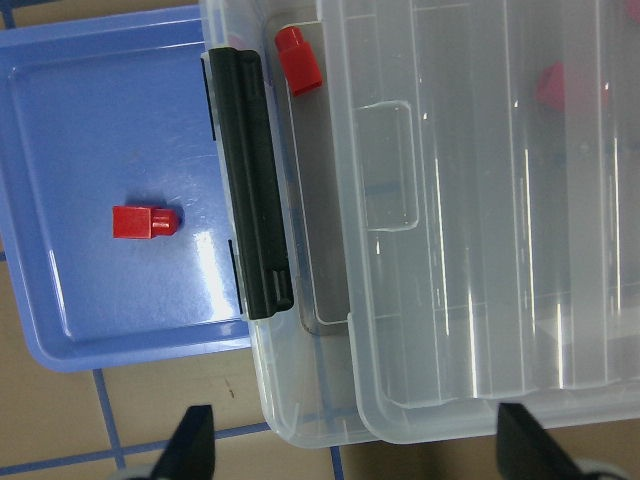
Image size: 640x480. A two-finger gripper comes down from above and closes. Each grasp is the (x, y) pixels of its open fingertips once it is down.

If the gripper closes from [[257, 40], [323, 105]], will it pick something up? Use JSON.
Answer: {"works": false, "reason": "blocked"}

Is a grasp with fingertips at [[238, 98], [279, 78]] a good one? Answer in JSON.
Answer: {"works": false, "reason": "finger_hits_object"}

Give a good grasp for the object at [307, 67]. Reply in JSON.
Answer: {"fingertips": [[271, 73], [322, 52]]}

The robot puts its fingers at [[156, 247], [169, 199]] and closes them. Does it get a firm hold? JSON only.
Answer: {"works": true}

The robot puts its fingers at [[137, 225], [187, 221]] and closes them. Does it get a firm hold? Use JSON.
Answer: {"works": false, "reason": "finger_hits_object"}

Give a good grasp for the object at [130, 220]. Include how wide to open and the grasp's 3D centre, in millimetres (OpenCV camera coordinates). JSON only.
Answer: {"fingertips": [[150, 195], [150, 246]], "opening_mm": 53, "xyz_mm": [-176, -19, 468]}

